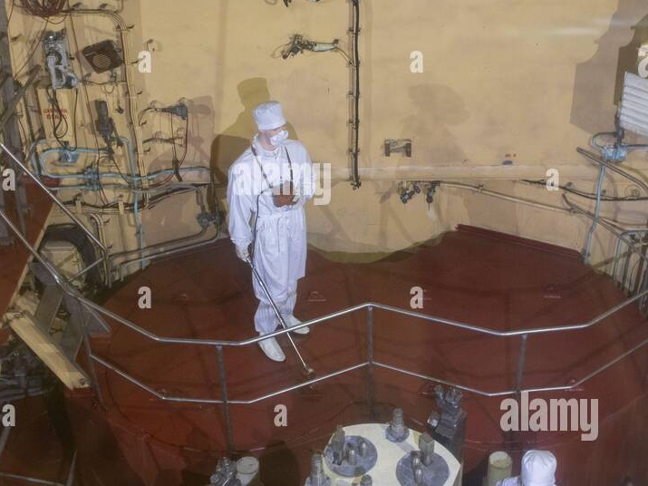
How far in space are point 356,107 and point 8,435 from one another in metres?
3.75

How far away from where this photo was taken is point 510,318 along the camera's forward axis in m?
7.65

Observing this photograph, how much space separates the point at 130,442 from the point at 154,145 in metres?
2.49

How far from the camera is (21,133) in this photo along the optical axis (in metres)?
7.82

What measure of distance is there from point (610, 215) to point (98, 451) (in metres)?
4.56

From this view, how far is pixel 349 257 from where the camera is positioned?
8747mm

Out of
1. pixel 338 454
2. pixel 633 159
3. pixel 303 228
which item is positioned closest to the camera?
pixel 338 454

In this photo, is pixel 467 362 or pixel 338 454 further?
pixel 467 362

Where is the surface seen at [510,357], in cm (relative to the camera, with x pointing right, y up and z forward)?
(134, -82, 735)

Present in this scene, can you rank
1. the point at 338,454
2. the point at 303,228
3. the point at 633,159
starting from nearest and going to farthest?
the point at 338,454 → the point at 303,228 → the point at 633,159

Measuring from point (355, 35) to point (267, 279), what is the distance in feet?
6.64

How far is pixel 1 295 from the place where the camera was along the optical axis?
268 inches

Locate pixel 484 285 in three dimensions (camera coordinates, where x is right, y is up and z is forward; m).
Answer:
(1.26, -0.33, 8.03)

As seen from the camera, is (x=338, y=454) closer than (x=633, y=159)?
Yes

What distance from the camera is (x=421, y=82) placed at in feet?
26.0

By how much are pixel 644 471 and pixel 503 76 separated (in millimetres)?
3133

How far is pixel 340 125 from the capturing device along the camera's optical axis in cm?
809

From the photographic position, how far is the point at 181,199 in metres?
8.41

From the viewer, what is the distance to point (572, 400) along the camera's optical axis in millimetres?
6962

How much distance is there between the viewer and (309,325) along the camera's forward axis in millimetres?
6921

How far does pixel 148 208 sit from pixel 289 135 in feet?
4.54

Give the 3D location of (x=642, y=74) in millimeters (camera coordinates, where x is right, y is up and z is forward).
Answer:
(2325, 1232, 7480)

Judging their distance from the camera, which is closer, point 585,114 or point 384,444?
point 384,444
